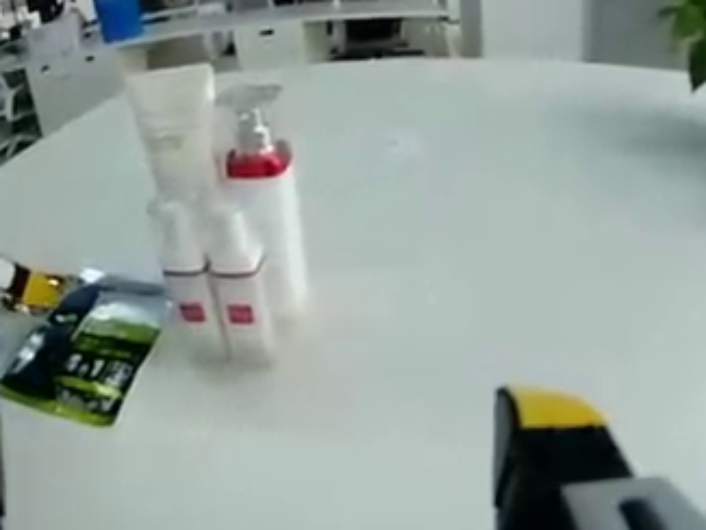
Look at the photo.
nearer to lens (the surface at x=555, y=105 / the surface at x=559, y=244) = surface at x=559, y=244
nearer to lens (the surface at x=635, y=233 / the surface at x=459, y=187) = surface at x=635, y=233
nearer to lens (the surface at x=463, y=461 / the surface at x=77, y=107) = surface at x=463, y=461
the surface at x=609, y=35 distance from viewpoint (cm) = 249
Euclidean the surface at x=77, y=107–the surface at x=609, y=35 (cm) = 366
